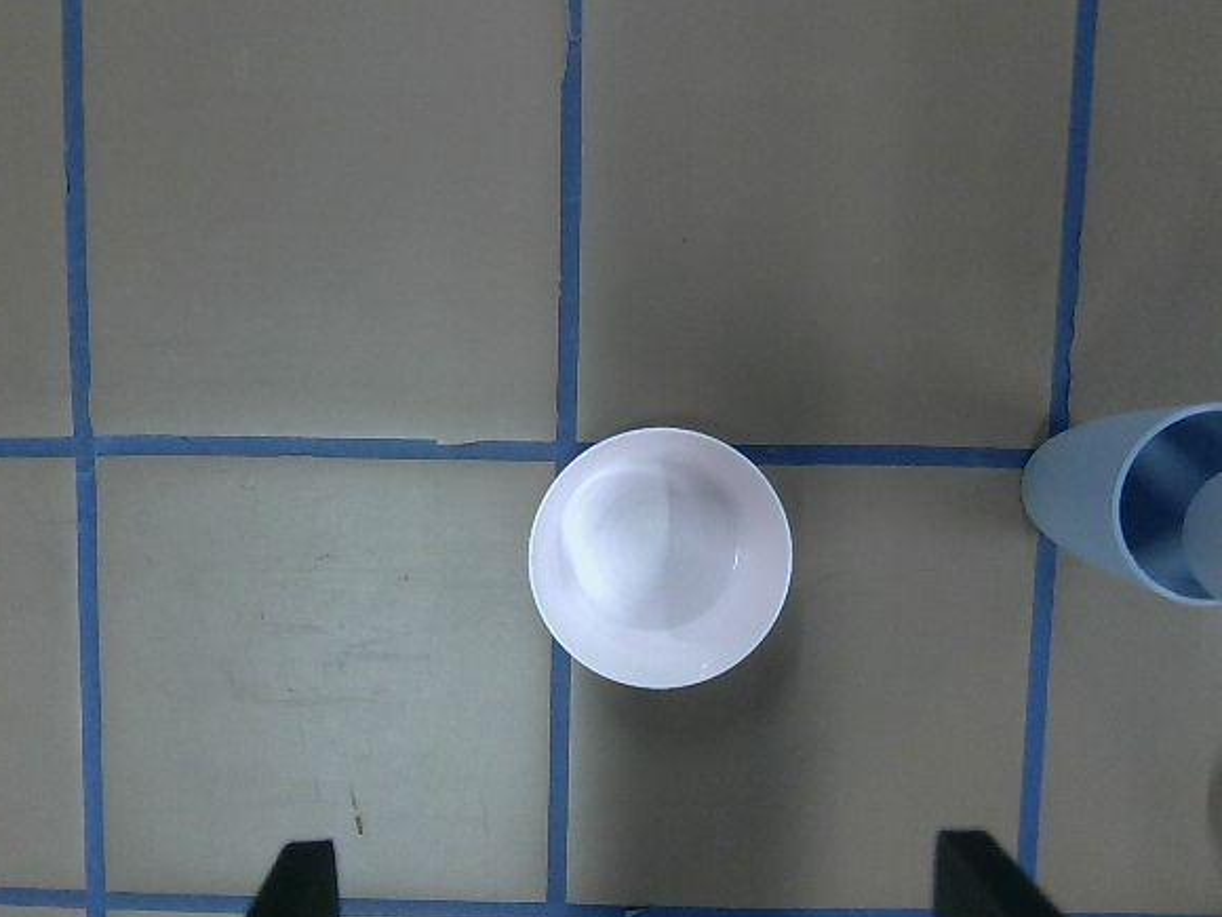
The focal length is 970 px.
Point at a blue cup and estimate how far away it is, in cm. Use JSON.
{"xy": [1111, 485], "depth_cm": 38.5}
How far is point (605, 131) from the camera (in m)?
0.47
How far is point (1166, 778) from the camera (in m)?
0.49
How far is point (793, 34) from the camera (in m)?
0.46
